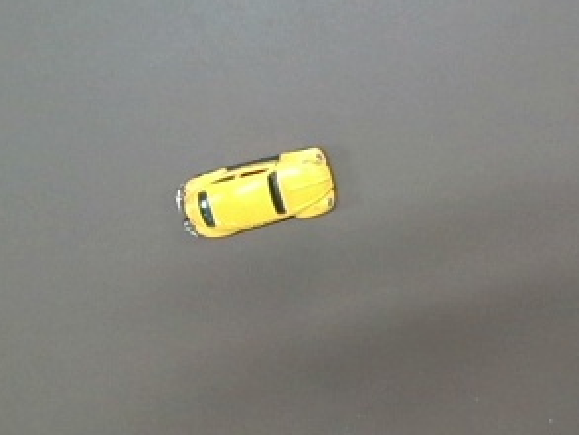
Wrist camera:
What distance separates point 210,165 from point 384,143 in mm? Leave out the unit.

126

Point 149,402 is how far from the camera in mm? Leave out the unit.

598

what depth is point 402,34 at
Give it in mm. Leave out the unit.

530

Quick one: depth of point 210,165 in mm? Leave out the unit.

560

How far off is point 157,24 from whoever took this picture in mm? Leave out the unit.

545

